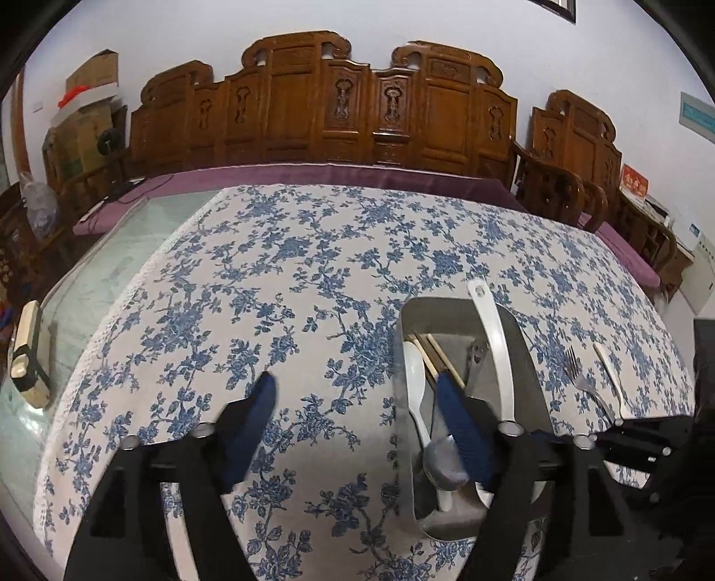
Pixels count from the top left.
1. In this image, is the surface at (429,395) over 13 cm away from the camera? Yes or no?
yes
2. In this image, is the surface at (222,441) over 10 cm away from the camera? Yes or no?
no
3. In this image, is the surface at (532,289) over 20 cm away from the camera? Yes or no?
yes
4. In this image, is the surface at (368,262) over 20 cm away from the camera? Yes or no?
yes
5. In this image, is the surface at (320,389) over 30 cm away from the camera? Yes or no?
no
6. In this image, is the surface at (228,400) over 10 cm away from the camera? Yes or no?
yes
